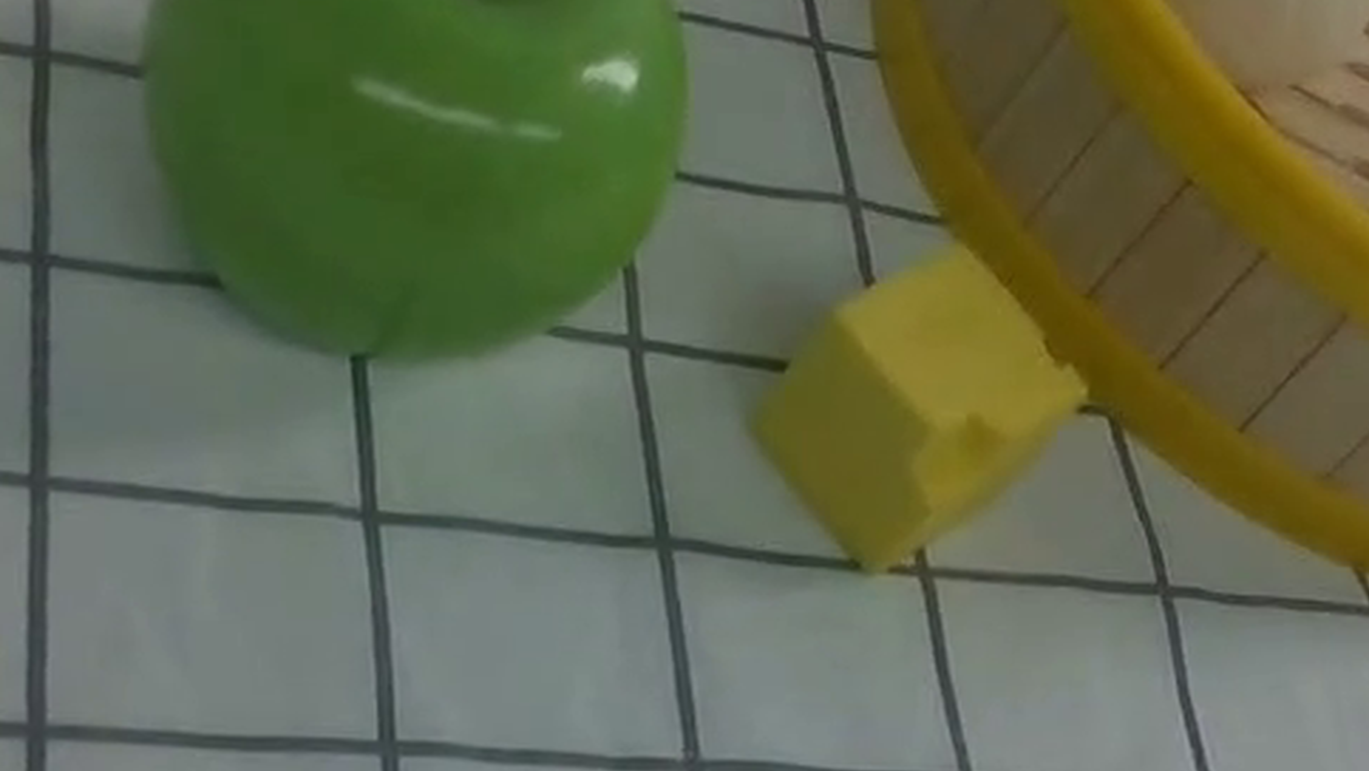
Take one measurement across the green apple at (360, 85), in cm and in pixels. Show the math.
True size ≈ 7.8 cm
Endpoints: (145, 85), (684, 85)
Apparent size = 684 - 145 = 539 px
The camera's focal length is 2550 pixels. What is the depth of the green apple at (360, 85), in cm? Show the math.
Distance from the camera = focal length * true size / apparent size = 2550 * 7.8 / 539 = 36.9 cm
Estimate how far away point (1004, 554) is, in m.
0.450
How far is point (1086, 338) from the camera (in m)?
0.468
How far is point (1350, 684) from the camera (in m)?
0.473
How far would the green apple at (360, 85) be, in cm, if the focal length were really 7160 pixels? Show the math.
Distance from the camera = focal length * true size / apparent size = 7160 * 7.8 / 539 = 103.6 cm
